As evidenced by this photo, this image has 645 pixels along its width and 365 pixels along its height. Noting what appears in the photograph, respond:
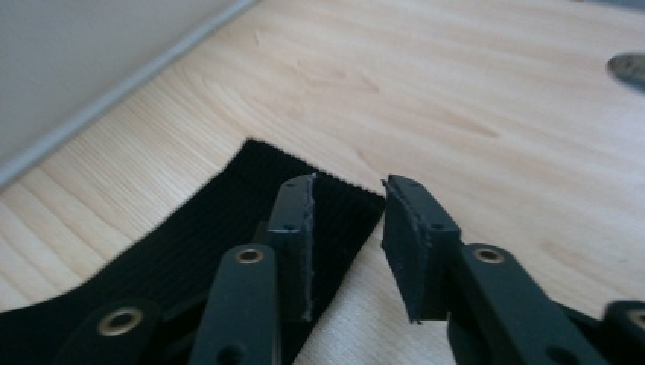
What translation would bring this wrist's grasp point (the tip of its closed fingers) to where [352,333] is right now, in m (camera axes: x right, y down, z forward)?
(0.002, 0.047, 0.004)

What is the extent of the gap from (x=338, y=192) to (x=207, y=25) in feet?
0.587

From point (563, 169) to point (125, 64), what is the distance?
9.78 inches

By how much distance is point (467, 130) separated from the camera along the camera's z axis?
0.582 feet

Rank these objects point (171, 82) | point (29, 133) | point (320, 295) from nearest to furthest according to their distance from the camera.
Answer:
point (320, 295) → point (29, 133) → point (171, 82)

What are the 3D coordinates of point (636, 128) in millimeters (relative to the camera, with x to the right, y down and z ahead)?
(166, -28, 174)

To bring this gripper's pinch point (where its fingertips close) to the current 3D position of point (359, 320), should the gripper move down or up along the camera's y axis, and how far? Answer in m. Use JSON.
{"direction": "down", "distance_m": 0.043}

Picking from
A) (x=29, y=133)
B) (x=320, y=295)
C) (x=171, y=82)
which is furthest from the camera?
(x=171, y=82)

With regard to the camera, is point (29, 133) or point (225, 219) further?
point (29, 133)

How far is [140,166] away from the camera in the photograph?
16.9 cm

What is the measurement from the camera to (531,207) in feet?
0.479

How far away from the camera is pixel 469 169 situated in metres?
0.160

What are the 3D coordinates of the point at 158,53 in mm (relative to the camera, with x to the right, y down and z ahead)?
(-108, -85, 217)

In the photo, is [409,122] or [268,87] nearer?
[409,122]

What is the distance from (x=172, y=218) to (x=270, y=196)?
0.045m

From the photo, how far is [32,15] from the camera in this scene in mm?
151

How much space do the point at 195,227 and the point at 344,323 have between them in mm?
73

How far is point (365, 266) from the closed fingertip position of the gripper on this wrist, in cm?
3.4

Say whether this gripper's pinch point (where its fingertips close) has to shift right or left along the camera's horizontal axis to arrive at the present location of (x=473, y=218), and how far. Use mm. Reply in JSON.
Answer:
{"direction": "right", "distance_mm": 57}

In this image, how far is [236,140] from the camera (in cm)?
17.8

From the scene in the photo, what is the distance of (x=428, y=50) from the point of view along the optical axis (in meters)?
0.224

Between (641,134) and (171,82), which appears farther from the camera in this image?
(171,82)

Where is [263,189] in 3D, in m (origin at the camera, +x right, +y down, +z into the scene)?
(-0.027, 0.003, 0.155)

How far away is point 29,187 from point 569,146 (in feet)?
0.895

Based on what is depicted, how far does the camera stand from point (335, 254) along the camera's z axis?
4.83 inches

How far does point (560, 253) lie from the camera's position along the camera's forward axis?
0.434ft
